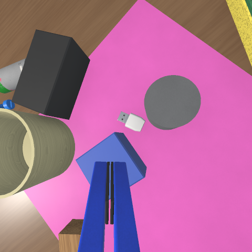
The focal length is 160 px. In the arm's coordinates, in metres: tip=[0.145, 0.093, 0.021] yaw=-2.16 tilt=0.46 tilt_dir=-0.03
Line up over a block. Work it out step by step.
Block: pixel (70, 236)
Where the gripper would land: (118, 163)
Offset right in the image ≈ -0.056 m
Offset up in the image ≈ -0.085 m
Image right, in the arm's axes = (cos(yaw), sin(yaw)) = (cos(-2.16), sin(-2.16)) = (-0.556, -0.831)
Image up, in the arm's axes = (-sin(yaw), cos(yaw)) = (0.831, -0.556)
Move = offset right × image right + offset up × image up = -0.056 × (-0.556, -0.831) + (-0.085) × (0.831, -0.556) = (-0.039, 0.094) m
Target = tip + move = (0.145, 0.093) + (-0.039, 0.094) = (0.106, 0.187) m
Length of the move = √((-0.039)² + 0.094²) = 0.102 m
Lined up before moving (within 0.02 m)? 0.102 ≥ 0.02, so no
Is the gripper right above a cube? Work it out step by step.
Cube: pixel (113, 153)
Where the gripper would land: (118, 163)
Offset right in the image ≈ -0.004 m
Offset up in the image ≈ 0.009 m
Image right, in the arm's axes = (cos(yaw), sin(yaw)) = (cos(-2.16), sin(-2.16)) = (-0.556, -0.831)
Image up, in the arm's axes = (-sin(yaw), cos(yaw)) = (0.831, -0.556)
Move = offset right × image right + offset up × image up = -0.004 × (-0.556, -0.831) + 0.009 × (0.831, -0.556) = (0.010, -0.002) m
Target = tip + move = (0.145, 0.093) + (0.010, -0.002) = (0.155, 0.091) m
Length of the move = √(0.010² + (-0.002)²) = 0.010 m
Lined up (within 0.02 m)? 0.010 < 0.02, so yes
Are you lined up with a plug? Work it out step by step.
Plug: pixel (132, 121)
Where the gripper would land: (118, 163)
Offset right in the image ≈ 0.009 m
Offset up in the image ≈ 0.044 m
Image right, in the arm's axes = (cos(yaw), sin(yaw)) = (cos(-2.16), sin(-2.16)) = (-0.556, -0.831)
Image up, in the arm's axes = (-sin(yaw), cos(yaw)) = (0.831, -0.556)
Move = offset right × image right + offset up × image up = 0.009 × (-0.556, -0.831) + 0.044 × (0.831, -0.556) = (0.032, -0.032) m
Target = tip + move = (0.145, 0.093) + (0.032, -0.032) = (0.177, 0.061) m
Length of the move = √(0.032² + (-0.032)²) = 0.045 m
Lined up (within 0.02 m)? 0.045 ≥ 0.02, so no
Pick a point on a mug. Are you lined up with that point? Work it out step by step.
Mug: pixel (10, 151)
Where the gripper would land: (118, 163)
Offset right in the image ≈ -0.154 m
Offset up in the image ≈ 0.003 m
Image right, in the arm's axes = (cos(yaw), sin(yaw)) = (cos(-2.16), sin(-2.16)) = (-0.556, -0.831)
Image up, in the arm's axes = (-sin(yaw), cos(yaw)) = (0.831, -0.556)
Move = offset right × image right + offset up × image up = -0.154 × (-0.556, -0.831) + 0.003 × (0.831, -0.556) = (0.088, 0.126) m
Target = tip + move = (0.145, 0.093) + (0.088, 0.126) = (0.233, 0.219) m
Length of the move = √(0.088² + 0.126²) = 0.154 m
Lined up (within 0.02 m)? 0.154 ≥ 0.02, so no
